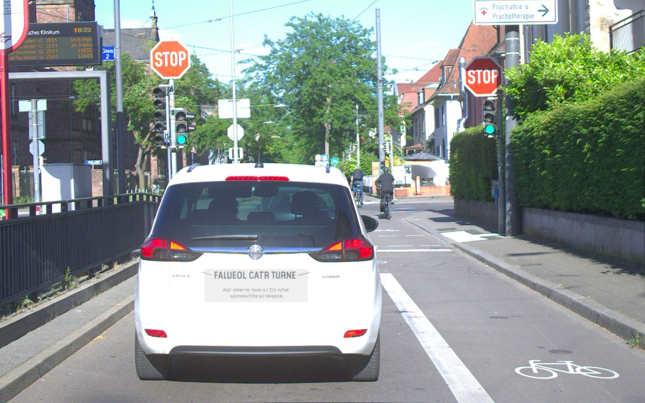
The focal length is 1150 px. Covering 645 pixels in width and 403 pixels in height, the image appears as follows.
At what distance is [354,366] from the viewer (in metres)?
8.46

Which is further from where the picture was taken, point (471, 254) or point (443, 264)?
point (471, 254)

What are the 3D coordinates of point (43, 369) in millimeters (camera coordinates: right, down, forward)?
(-2061, 1272, 8582)

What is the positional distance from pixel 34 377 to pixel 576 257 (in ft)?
39.3

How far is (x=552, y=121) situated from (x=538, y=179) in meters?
2.12

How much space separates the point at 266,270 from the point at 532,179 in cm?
1698

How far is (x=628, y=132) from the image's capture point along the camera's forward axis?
53.6 feet

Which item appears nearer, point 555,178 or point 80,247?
point 80,247

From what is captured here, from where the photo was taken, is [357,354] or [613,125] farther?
[613,125]

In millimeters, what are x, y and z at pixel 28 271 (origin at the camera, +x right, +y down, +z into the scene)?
(-2710, 687, 10697)

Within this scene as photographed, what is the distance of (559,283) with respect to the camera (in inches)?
597

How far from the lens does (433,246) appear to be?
2396 centimetres

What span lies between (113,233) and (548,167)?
9.95 meters

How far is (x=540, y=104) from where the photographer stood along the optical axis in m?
24.4

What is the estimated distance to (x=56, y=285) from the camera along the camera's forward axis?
1178 cm

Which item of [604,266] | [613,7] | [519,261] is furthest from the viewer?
[613,7]

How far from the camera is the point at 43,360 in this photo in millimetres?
8891

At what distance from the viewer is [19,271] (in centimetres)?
1035

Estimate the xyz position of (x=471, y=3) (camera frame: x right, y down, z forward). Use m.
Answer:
(3.22, -4.12, 24.55)

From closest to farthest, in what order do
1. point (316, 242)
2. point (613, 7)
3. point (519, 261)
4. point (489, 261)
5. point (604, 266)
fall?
point (316, 242), point (604, 266), point (519, 261), point (489, 261), point (613, 7)

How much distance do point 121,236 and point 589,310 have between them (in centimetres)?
640

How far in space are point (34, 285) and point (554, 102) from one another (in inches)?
515

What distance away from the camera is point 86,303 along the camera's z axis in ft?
40.7
